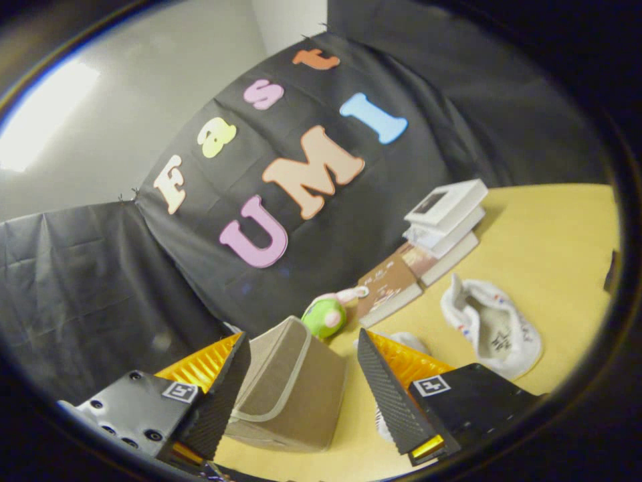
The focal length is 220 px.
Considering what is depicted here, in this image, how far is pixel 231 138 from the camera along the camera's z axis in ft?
3.063

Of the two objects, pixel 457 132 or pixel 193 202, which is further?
pixel 193 202

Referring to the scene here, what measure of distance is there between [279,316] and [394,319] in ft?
2.387

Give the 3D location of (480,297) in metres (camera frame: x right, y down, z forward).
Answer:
(0.221, 0.085, 0.233)

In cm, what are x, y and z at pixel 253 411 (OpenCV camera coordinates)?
(-6.5, 20.2, 15.1)

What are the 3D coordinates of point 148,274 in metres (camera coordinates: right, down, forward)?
(-0.893, 0.189, 0.869)

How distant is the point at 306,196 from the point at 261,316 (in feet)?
2.338

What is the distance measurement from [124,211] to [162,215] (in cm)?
31.2

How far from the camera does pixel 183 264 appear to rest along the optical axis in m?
1.073

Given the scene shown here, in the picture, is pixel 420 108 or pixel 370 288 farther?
pixel 420 108

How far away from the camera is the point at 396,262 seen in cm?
63.4

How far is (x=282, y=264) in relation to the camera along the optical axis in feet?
3.271

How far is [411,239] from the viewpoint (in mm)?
609

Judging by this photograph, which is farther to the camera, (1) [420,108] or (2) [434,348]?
(1) [420,108]

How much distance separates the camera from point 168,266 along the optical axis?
1.033 m

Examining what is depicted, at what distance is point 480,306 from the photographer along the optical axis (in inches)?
9.32

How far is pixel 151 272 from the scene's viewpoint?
894mm

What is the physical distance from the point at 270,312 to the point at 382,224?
0.715 meters

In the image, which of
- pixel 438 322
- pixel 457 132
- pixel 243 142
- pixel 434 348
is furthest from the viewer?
pixel 243 142

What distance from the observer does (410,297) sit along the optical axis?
451 mm

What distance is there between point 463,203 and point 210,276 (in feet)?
3.825

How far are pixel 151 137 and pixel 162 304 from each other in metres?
1.233

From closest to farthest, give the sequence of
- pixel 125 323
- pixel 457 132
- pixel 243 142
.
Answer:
pixel 125 323, pixel 457 132, pixel 243 142
